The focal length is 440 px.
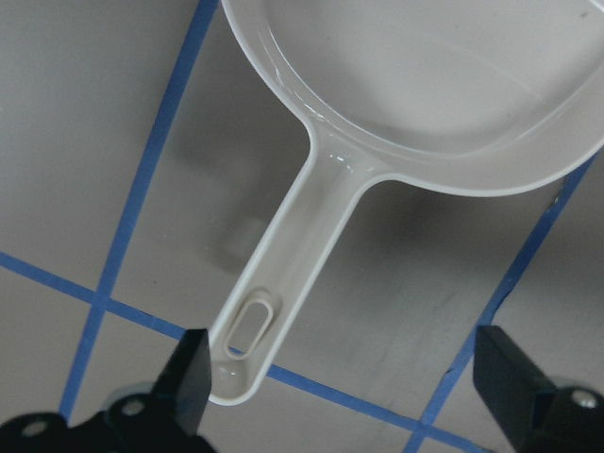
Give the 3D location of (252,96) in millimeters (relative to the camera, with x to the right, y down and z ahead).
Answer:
(-33, -74, 254)

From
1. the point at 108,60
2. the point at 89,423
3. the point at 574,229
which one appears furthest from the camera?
the point at 574,229

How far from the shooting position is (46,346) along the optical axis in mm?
296

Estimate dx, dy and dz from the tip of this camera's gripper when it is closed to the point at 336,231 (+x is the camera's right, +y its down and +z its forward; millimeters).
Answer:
(1, -36, 39)

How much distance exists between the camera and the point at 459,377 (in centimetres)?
30.2

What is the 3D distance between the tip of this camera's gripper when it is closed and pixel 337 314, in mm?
133

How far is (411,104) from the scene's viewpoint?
25.3 centimetres

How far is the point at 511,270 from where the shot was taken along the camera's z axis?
28.2 centimetres

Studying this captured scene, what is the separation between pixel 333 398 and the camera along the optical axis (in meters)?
0.306

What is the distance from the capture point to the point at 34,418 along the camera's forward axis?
0.298 feet

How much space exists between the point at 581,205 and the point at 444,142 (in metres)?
0.097

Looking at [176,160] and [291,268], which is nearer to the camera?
[291,268]

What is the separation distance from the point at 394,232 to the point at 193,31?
0.542ft

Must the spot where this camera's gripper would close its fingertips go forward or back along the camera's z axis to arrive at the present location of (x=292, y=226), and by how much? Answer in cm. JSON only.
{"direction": "forward", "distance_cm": 4.5}

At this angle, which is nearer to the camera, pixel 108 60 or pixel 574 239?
pixel 108 60

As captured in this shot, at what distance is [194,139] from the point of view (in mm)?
261

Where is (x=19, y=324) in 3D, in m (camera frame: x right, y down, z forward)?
(-0.193, 0.066, 0.292)

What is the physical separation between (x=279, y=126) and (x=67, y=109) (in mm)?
124

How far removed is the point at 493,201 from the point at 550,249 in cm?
5.0

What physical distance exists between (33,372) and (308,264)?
22.9 centimetres

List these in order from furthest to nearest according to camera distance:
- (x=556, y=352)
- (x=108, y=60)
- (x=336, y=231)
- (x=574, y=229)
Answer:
1. (x=556, y=352)
2. (x=574, y=229)
3. (x=108, y=60)
4. (x=336, y=231)

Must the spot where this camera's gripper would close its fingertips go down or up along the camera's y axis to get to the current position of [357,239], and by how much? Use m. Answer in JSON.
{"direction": "up", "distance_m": 0.030}

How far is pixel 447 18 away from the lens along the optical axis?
0.793 ft

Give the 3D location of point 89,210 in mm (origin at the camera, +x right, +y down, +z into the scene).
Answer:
(-136, -9, 272)

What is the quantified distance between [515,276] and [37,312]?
312mm

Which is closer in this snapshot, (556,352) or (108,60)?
(108,60)

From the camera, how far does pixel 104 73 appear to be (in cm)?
25.1
